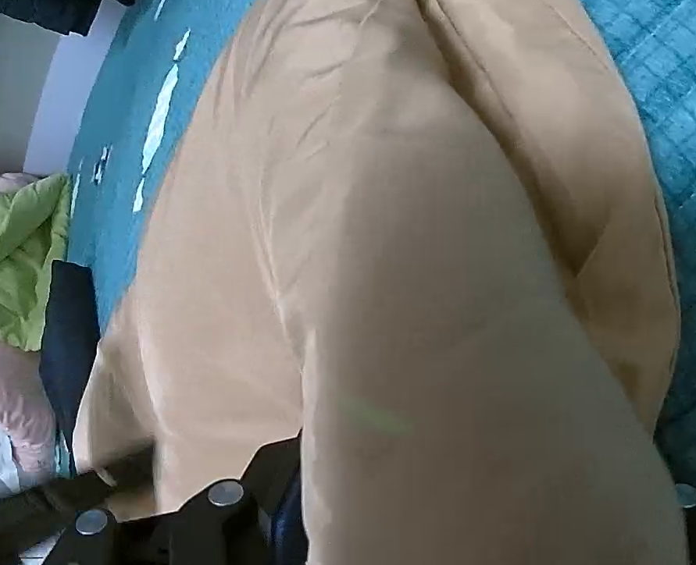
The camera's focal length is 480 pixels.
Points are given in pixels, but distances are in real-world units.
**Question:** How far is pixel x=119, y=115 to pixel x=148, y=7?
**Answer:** About 7.9 inches

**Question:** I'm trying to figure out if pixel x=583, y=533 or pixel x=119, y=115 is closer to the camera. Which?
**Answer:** Pixel x=583, y=533

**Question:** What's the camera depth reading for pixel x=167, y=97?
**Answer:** About 16.4 inches

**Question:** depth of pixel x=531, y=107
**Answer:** About 4.2 inches

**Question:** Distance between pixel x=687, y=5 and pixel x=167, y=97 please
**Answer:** About 17.1 inches

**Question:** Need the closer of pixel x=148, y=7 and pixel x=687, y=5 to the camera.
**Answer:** Pixel x=687, y=5

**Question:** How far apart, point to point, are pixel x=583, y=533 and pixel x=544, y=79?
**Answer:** About 4.0 inches

